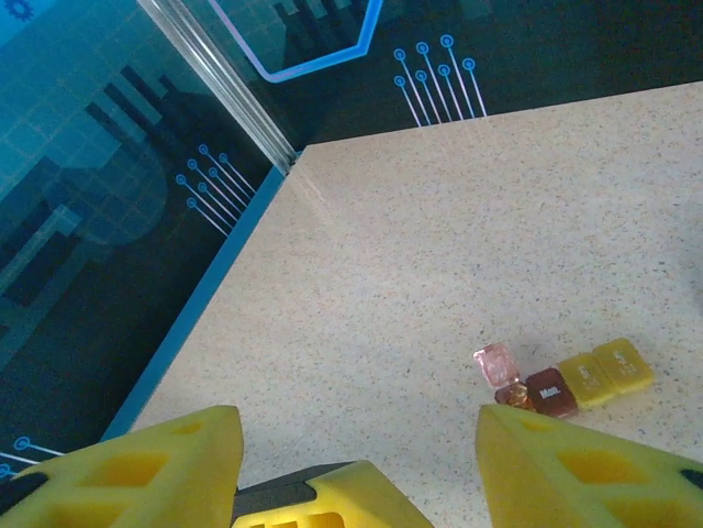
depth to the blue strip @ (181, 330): 71.9cm
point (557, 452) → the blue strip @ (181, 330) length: 72.8cm
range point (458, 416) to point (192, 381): 39.3cm
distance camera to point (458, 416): 39.6cm
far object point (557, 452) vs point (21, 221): point (21, 221)
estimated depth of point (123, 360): 67.9cm
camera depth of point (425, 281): 51.0cm
